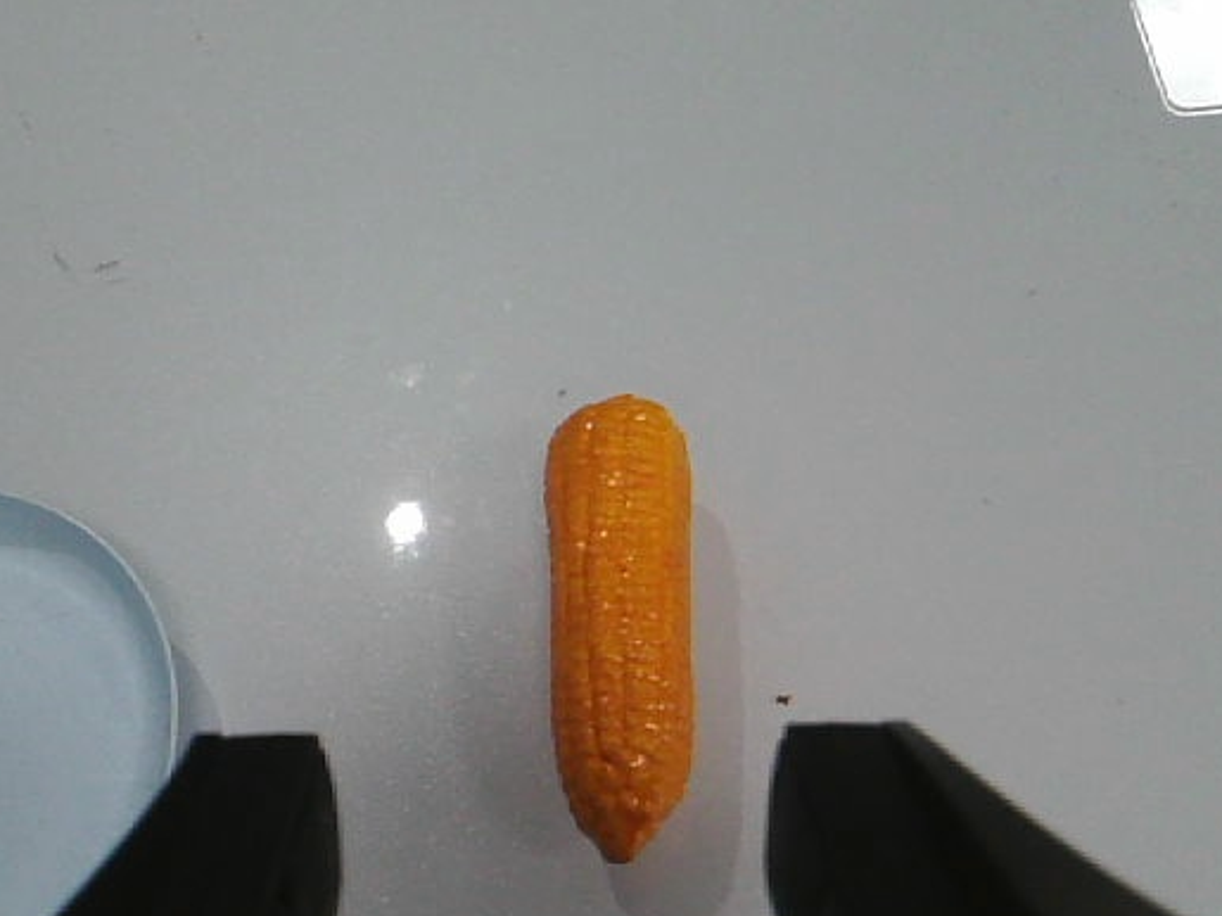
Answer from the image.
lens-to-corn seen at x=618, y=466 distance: 13 inches
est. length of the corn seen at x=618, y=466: 5 inches
